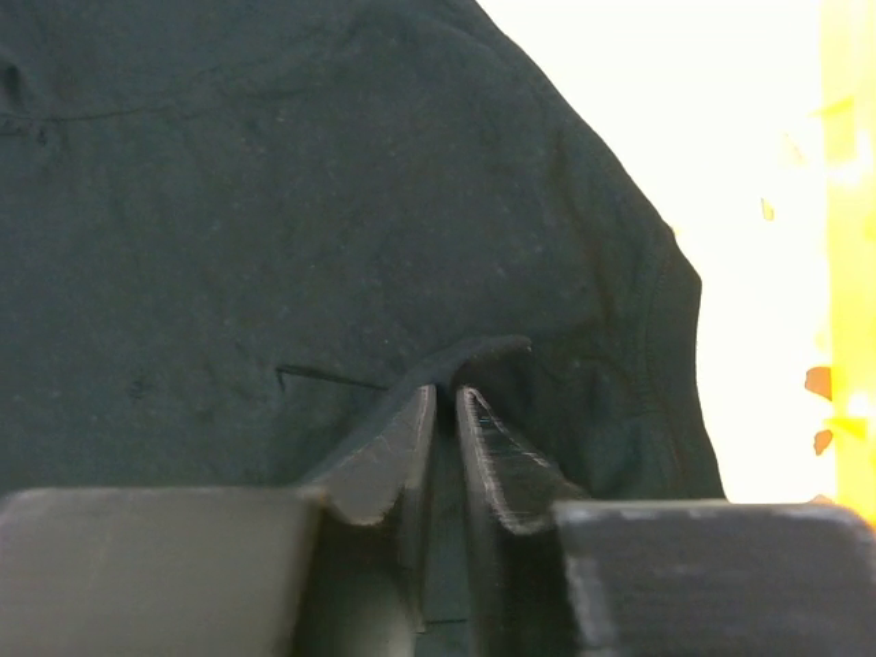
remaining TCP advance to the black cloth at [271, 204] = 129 mm.
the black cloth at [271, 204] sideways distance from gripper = 83 mm to the left.
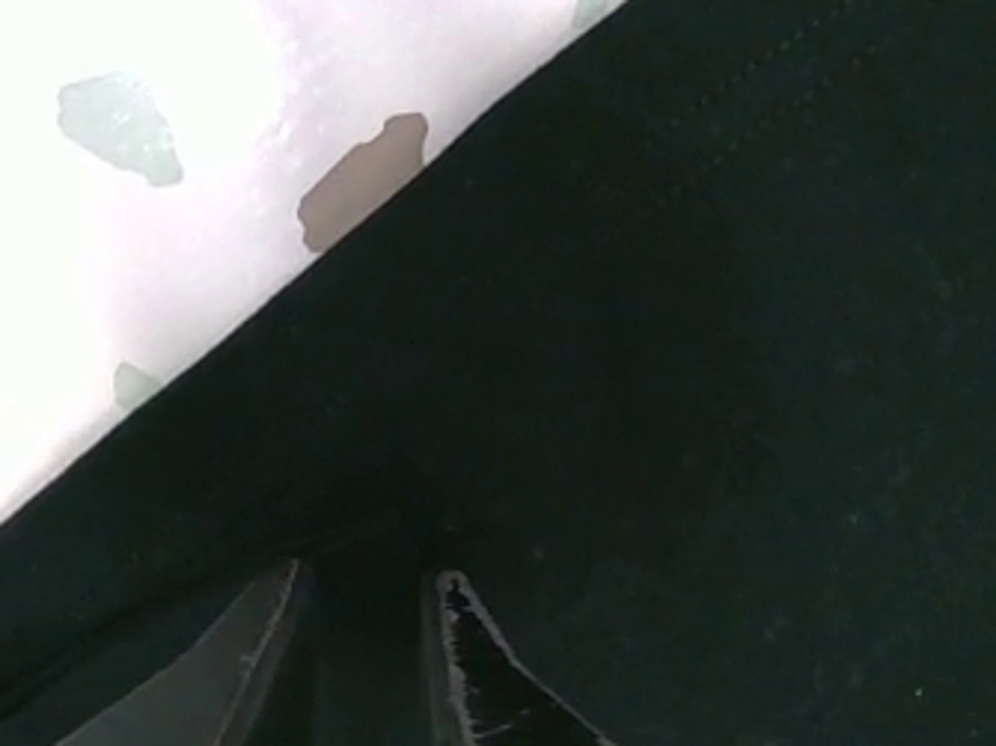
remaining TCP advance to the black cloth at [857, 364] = 17 mm.
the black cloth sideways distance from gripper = 61 mm to the right.
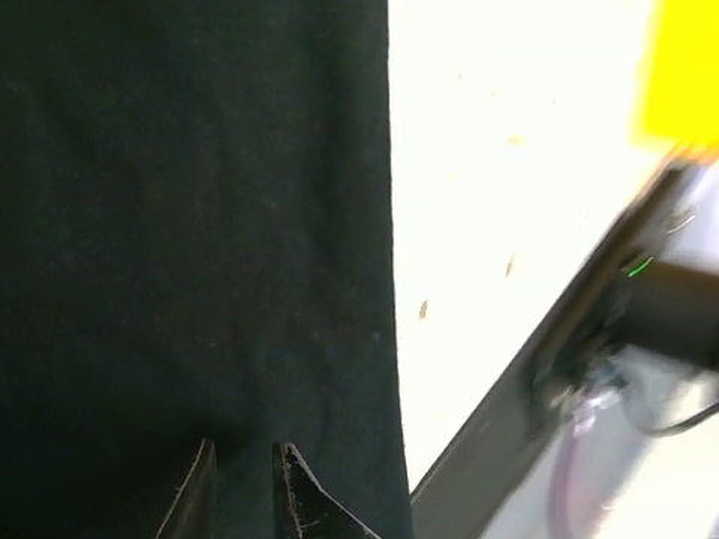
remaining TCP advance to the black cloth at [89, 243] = 7 mm.
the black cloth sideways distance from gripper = 26 mm to the left.
